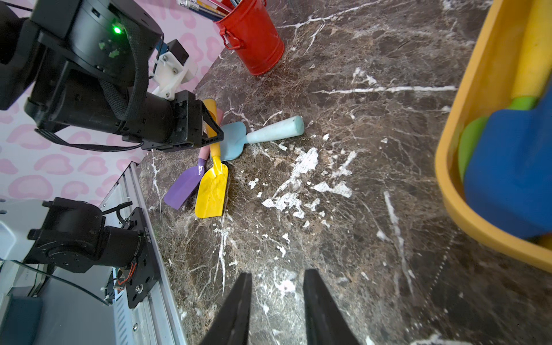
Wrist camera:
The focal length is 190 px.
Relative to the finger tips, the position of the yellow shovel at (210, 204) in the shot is higher.
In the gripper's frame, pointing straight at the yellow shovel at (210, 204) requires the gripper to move down.
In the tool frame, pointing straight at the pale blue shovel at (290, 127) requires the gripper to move up.
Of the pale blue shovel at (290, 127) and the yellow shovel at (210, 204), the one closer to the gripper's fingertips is the pale blue shovel.
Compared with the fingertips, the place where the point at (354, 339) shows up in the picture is lower.
